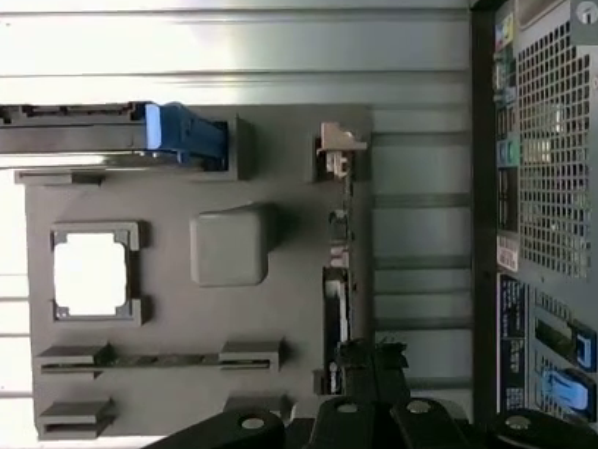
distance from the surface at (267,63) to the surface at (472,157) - 14.2 cm.
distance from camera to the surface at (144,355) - 37.1 cm.
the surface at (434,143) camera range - 36.4 cm.
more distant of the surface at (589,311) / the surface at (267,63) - The surface at (267,63).
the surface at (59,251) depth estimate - 35.9 cm.
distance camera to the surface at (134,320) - 36.5 cm.
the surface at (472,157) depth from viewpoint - 34.9 cm.
